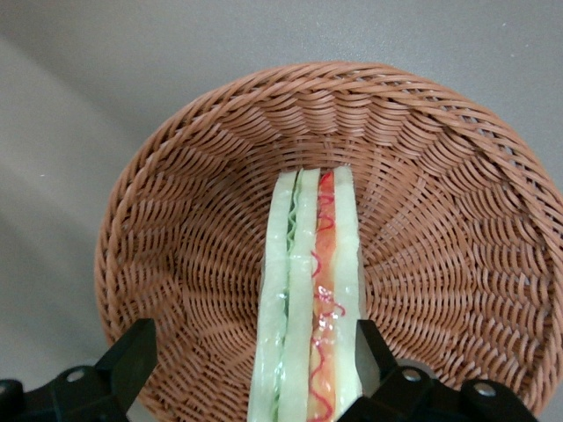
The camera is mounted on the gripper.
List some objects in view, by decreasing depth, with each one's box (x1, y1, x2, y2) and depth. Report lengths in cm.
- brown wicker basket: [95, 62, 563, 421], 22.7 cm
- sandwich: [247, 166, 363, 422], 16.8 cm

